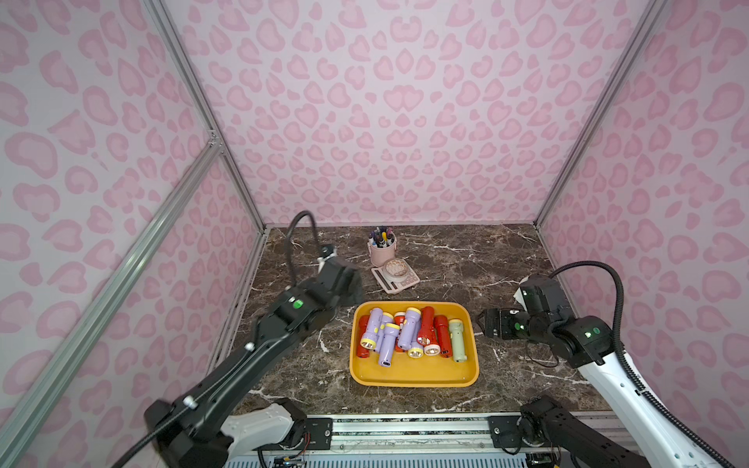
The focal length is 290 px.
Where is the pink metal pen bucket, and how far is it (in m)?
(380, 257), 1.066 m
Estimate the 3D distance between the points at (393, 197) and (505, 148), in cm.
43.8
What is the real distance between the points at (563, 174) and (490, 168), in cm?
26.2
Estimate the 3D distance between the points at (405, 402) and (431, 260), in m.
0.507
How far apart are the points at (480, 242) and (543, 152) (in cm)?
38.8
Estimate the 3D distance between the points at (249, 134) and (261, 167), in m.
0.124
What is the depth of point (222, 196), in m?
1.011
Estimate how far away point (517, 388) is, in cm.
82.2
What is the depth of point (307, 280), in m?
0.685
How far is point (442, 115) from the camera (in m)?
0.931
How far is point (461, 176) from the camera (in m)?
1.099
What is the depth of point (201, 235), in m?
0.903
